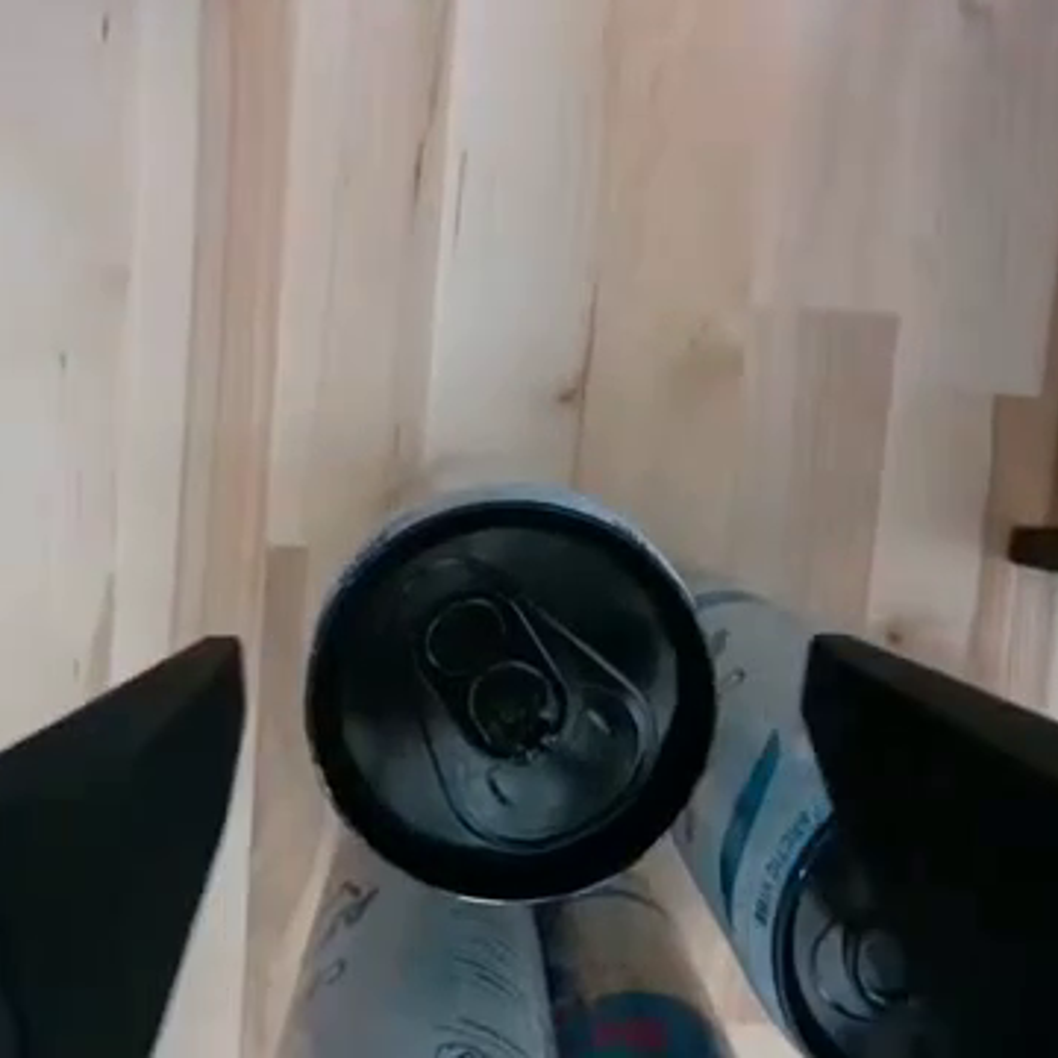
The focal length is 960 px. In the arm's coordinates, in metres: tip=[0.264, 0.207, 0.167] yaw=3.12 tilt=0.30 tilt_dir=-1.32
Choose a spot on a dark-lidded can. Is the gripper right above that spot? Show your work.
Dark-lidded can: at (509, 689)
Going straight down, the gripper lands at: (547, 653)
Error right in the image ≈ -0.005 m
Error up in the image ≈ -0.005 m
Image right, in the arm's axes = (cos(yaw), sin(yaw)) = (cos(3.12), sin(3.12)) = (-1.000, 0.022)
Image up, in the arm's axes = (-sin(yaw), cos(yaw)) = (-0.022, -1.000)
Move = error right · image right + error up · image up = -0.005 · (-1.000, 0.022) + (-0.005) · (-0.022, -1.000) = (0.005, 0.005) m
New position = tip + move = (0.264, 0.207) + (0.005, 0.005) = (0.269, 0.212) m
Length of the move = √(0.005² + 0.005²) = 0.007 m
Lined up (within 0.02 m)? 0.007 < 0.02, so yes
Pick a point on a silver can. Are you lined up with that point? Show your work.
Silver can: at (418, 974)
Going straight down, the gripper lands at: (547, 653)
Error right in the image ≈ -0.022 m
Error up in the image ≈ -0.071 m
Image right, in the arm's axes = (cos(yaw), sin(yaw)) = (cos(3.12), sin(3.12)) = (-1.000, 0.022)
Image up, in the arm's axes = (-sin(yaw), cos(yaw)) = (-0.022, -1.000)
Move = error right · image right + error up · image up = -0.022 · (-1.000, 0.022) + (-0.071) · (-0.022, -1.000) = (0.024, 0.071) m
New position = tip + move = (0.264, 0.207) + (0.024, 0.071) = (0.288, 0.278) m
Length of the move = √(0.024² + 0.071²) = 0.075 m
Lined up (within 0.02 m)? 0.075 ≥ 0.02, so no
